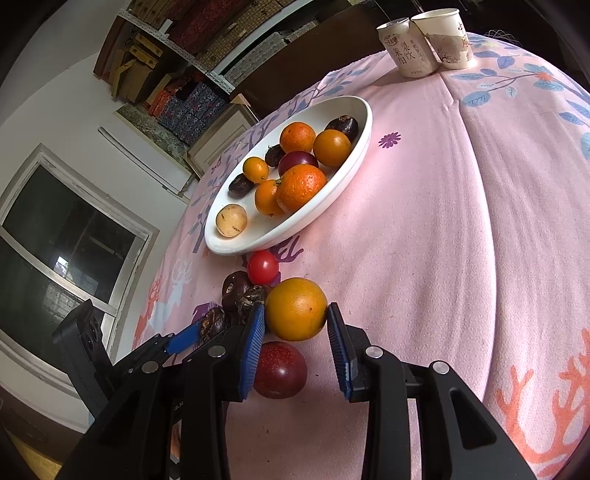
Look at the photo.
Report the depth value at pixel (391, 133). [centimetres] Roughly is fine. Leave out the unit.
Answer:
19
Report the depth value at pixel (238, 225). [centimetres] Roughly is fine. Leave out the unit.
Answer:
26
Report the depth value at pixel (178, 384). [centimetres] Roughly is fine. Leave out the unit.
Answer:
6
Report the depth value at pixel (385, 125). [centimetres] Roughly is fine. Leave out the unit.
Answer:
21
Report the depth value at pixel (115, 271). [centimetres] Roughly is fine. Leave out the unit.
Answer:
116
